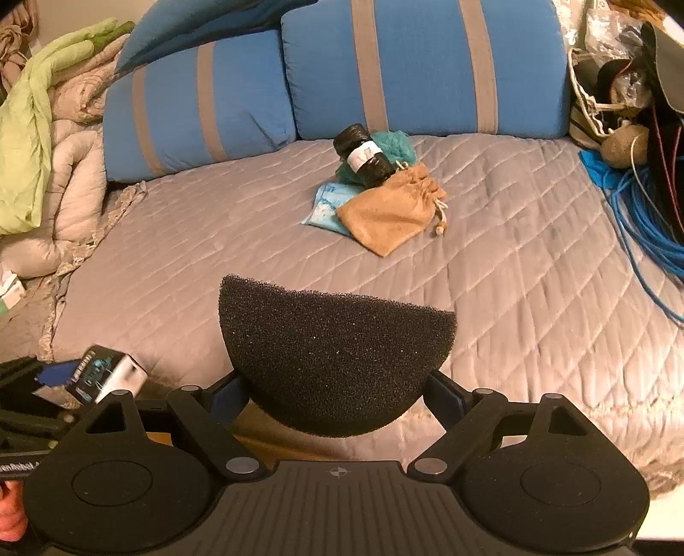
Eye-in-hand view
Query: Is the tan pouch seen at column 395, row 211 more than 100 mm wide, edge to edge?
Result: No
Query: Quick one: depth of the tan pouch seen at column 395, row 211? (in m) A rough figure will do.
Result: 0.37 m
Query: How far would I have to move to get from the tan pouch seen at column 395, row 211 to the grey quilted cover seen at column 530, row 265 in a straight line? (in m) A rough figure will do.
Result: 0.17 m
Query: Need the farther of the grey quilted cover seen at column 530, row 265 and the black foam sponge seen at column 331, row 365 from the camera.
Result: The grey quilted cover
